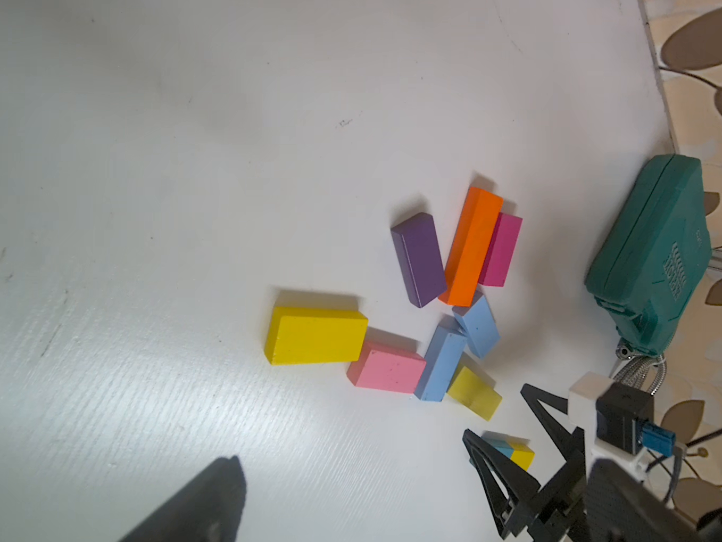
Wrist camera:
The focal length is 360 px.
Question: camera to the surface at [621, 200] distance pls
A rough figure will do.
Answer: 39 cm or so.

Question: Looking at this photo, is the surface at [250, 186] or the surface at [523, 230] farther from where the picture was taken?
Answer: Looks like the surface at [523, 230].

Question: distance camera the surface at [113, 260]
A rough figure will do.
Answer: That's 18 cm.

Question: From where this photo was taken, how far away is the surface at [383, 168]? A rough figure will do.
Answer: 23 cm.

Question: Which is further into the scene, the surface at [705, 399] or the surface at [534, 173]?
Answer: The surface at [705, 399], I'd say.

